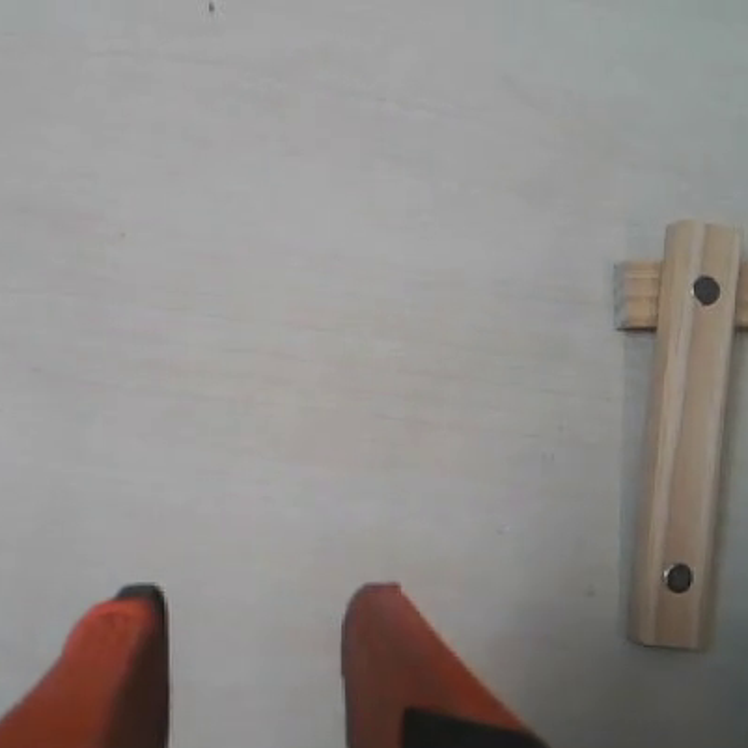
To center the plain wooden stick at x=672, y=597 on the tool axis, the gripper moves 0.105 m to the right and 0.056 m down.
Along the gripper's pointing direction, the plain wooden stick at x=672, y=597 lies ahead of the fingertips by 0.102 m.
